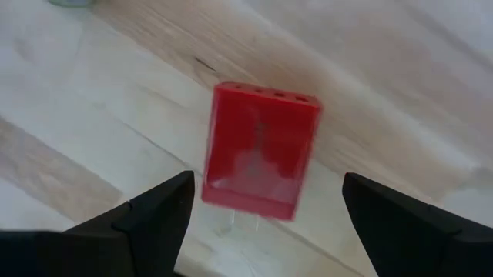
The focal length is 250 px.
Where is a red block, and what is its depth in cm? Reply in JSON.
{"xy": [258, 150], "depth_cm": 10.5}
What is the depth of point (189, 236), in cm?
16.2
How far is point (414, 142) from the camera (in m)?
0.121
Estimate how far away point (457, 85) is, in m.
0.110
